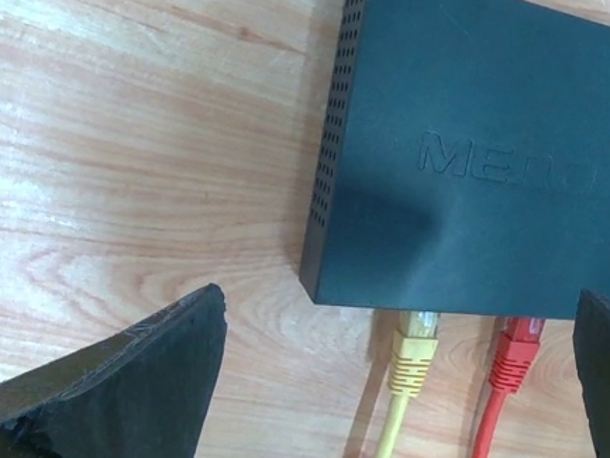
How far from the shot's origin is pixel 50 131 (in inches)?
7.16

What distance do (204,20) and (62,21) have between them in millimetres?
37

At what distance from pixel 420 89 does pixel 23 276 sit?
0.127 m

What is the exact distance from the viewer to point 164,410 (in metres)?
0.116

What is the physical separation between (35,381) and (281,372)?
0.124m

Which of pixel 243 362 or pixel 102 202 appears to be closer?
pixel 102 202

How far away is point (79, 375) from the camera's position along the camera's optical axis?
3.83 inches

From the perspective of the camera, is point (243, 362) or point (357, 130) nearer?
point (357, 130)

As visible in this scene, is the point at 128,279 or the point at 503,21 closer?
the point at 503,21

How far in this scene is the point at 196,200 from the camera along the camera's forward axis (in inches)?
7.65

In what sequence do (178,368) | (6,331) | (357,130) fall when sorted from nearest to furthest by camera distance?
1. (178,368)
2. (357,130)
3. (6,331)

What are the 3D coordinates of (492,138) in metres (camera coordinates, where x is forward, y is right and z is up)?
(0.181, 0.058, 0.028)

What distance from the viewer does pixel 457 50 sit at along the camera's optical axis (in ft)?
0.566

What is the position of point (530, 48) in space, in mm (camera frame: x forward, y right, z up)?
(177, 68, 55)

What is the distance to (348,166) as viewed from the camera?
174mm

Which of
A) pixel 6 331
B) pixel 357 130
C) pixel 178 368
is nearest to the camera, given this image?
pixel 178 368

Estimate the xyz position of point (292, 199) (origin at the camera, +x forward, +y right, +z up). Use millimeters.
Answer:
(200, -3, 10)

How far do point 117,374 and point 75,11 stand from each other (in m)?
0.116

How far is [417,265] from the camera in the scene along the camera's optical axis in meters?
0.186

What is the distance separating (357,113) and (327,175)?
22 mm

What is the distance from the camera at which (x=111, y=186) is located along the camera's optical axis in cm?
18.9

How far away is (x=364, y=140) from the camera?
0.569 ft

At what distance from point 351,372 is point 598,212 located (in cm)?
10.3
